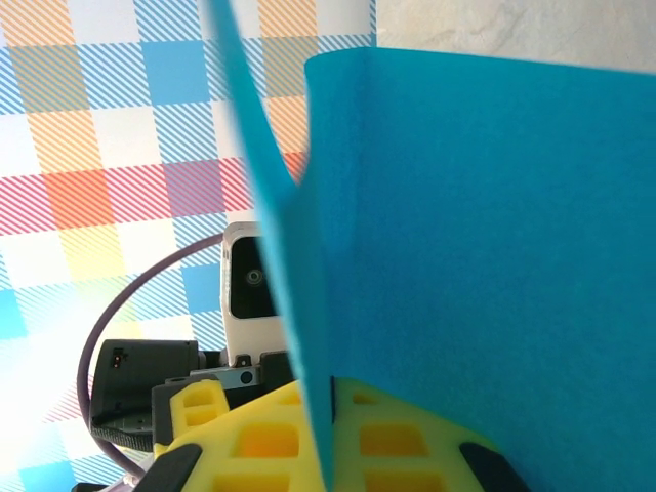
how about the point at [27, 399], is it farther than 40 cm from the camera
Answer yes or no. Yes.
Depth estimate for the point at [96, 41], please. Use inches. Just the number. 22.3
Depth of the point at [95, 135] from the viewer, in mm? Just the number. 597
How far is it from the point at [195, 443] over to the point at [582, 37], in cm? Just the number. 29.4
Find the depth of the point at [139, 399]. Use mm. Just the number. 233
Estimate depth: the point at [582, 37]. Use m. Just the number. 0.239
